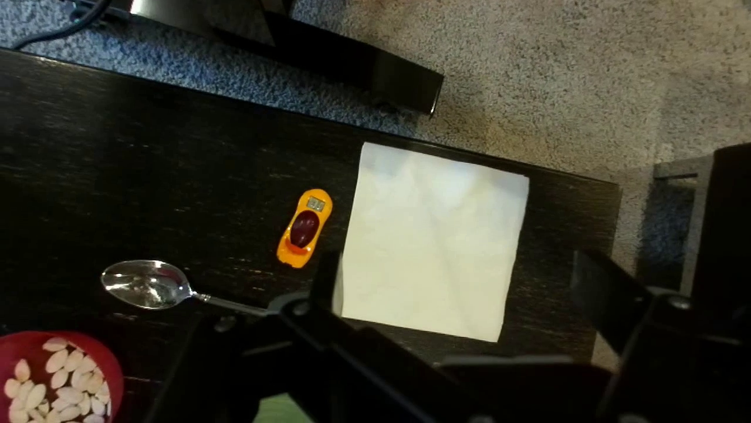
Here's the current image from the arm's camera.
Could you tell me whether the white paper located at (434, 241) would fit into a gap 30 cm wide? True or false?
true

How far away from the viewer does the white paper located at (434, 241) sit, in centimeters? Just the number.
41.3

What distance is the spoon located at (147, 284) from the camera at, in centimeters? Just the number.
37.5

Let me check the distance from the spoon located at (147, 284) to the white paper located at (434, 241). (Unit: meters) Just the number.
0.260

